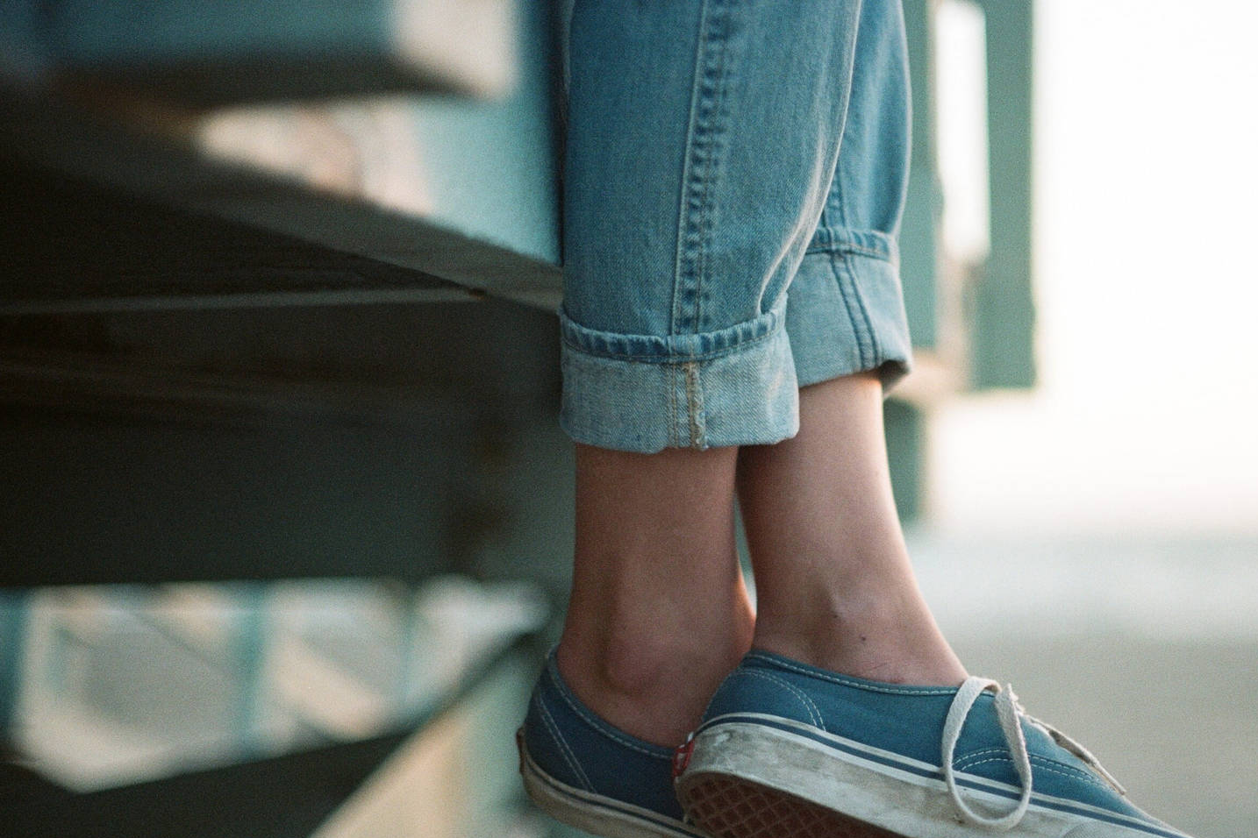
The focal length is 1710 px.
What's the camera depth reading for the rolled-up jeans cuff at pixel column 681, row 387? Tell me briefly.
69 centimeters or so.

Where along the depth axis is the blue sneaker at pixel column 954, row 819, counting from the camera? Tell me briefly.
Looks like 76 centimeters.

